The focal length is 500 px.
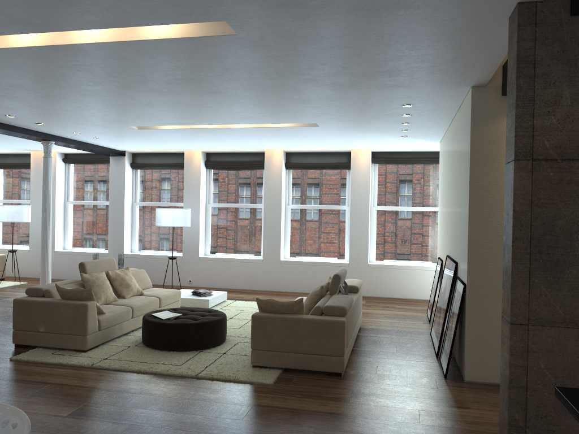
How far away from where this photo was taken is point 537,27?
9.99 ft

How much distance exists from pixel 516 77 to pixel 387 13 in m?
0.91

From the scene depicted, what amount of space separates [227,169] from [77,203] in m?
3.87

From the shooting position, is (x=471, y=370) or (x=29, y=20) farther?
(x=471, y=370)

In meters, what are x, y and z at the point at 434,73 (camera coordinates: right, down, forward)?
(1.34, -1.33, 4.63)

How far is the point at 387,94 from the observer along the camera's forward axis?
5489mm

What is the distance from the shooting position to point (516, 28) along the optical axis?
3094 mm

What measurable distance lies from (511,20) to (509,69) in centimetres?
31

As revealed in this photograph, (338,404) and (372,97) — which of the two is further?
(372,97)

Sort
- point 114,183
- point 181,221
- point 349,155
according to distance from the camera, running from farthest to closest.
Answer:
point 114,183
point 349,155
point 181,221

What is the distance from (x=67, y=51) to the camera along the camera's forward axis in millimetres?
4207

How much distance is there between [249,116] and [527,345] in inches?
191

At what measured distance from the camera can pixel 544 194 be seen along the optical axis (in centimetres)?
304

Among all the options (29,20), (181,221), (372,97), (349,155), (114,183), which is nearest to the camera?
(29,20)

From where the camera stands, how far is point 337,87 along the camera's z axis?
5215 mm

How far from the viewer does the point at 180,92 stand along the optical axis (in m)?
5.59

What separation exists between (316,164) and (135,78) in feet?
19.9

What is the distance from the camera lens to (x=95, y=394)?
14.8ft

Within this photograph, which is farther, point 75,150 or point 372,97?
point 75,150

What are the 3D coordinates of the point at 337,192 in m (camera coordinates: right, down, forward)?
(1.04, -0.52, 10.75)

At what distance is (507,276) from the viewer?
3.19 meters

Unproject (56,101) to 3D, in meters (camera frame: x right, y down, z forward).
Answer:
(-2.87, -1.43, 6.19)

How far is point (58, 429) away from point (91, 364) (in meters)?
1.55
